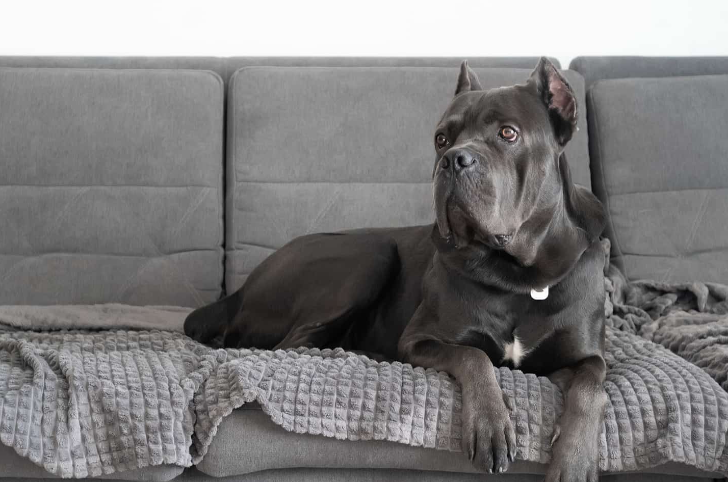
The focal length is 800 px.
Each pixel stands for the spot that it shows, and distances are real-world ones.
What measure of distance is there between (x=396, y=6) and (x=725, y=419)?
2.29 m

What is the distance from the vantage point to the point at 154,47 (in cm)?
334

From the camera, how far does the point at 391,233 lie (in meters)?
2.40

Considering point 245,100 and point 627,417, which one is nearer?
point 627,417

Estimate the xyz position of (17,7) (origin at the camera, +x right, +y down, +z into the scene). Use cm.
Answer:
(-141, -95, 328)

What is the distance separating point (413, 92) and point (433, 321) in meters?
1.14

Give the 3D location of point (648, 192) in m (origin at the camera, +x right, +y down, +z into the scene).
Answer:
(1.00, -0.17, 2.82)

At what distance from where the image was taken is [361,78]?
112 inches

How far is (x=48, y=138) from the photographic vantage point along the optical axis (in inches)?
107

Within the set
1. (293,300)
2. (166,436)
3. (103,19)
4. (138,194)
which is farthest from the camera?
(103,19)

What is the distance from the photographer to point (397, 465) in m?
1.69

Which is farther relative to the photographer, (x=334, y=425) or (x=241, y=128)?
(x=241, y=128)

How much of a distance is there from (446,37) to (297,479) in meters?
2.21

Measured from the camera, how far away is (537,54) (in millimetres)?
3399

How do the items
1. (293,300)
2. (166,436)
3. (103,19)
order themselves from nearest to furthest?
(166,436) < (293,300) < (103,19)

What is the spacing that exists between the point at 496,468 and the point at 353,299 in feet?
2.53

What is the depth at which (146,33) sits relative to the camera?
10.9ft

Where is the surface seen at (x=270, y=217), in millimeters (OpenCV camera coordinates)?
(-318, -81, 2737)

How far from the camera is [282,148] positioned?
9.14 ft

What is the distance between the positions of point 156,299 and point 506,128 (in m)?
1.41

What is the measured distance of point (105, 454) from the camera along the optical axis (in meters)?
1.63

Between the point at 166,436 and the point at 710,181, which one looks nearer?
the point at 166,436

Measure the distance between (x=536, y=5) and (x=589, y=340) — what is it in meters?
1.97
